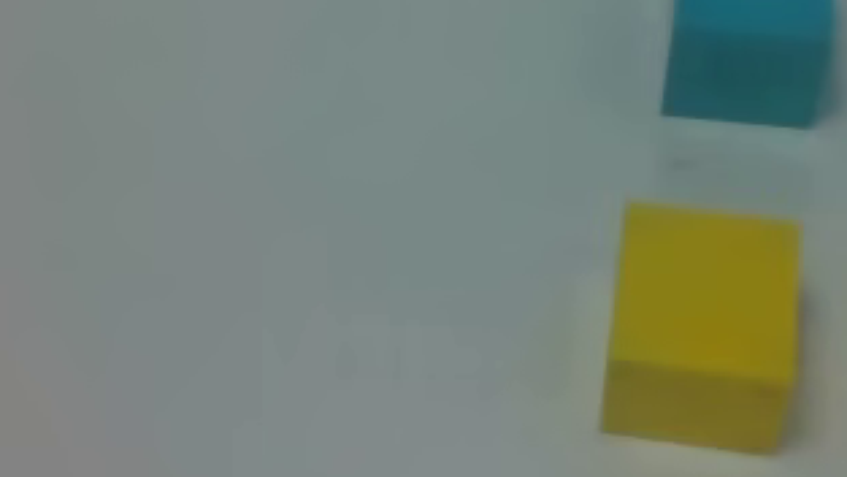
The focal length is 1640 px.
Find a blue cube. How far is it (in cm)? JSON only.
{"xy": [745, 17], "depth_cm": 40.5}
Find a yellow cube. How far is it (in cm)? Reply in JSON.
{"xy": [704, 326], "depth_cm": 35.3}
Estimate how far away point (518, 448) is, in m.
0.37
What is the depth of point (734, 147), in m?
0.42
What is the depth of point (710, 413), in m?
0.36
